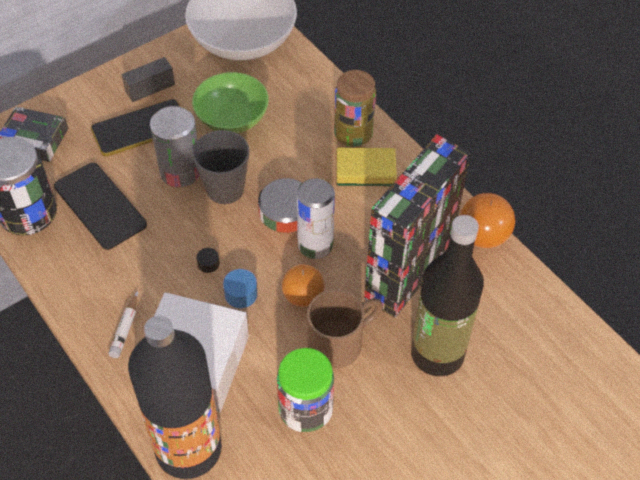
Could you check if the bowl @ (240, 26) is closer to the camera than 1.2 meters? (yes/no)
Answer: no
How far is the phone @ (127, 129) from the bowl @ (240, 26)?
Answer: approx. 0.3 meters
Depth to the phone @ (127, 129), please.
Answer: approx. 1.6 meters
